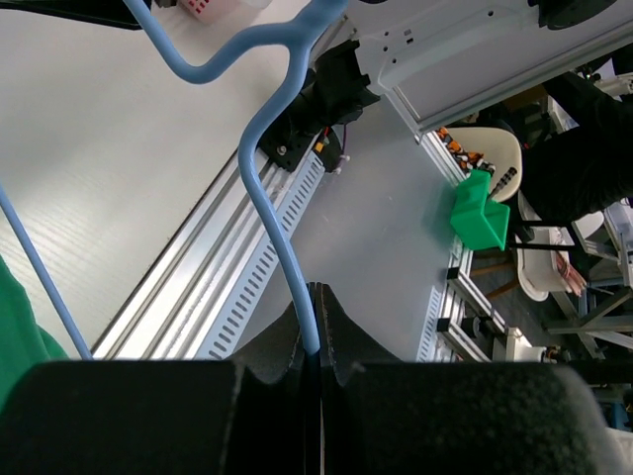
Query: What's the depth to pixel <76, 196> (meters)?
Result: Approximately 0.372m.
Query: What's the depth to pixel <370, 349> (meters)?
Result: Approximately 0.083m.
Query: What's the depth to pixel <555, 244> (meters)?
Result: Approximately 1.849m.
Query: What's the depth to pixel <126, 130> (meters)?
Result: Approximately 0.417m.
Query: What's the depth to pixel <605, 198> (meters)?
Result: Approximately 1.593m.
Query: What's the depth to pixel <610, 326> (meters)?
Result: Approximately 3.607m.
